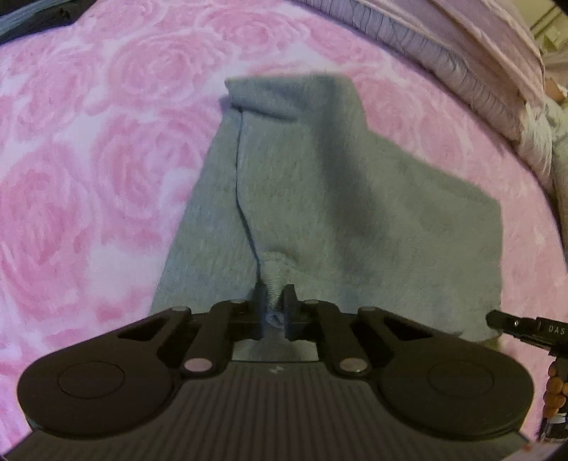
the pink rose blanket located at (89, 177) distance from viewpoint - 14.7cm
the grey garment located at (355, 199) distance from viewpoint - 19.5cm
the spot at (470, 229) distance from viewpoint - 25.5cm
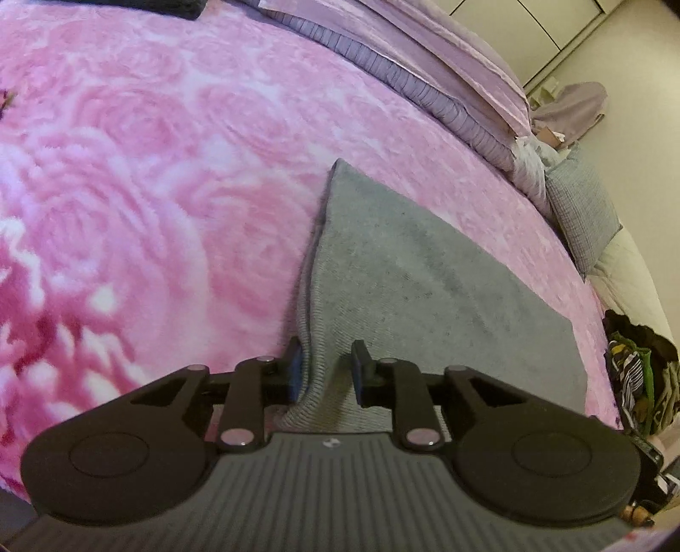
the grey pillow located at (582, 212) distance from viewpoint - 78.6cm
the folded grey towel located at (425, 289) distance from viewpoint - 23.2cm
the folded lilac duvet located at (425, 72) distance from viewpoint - 59.1cm
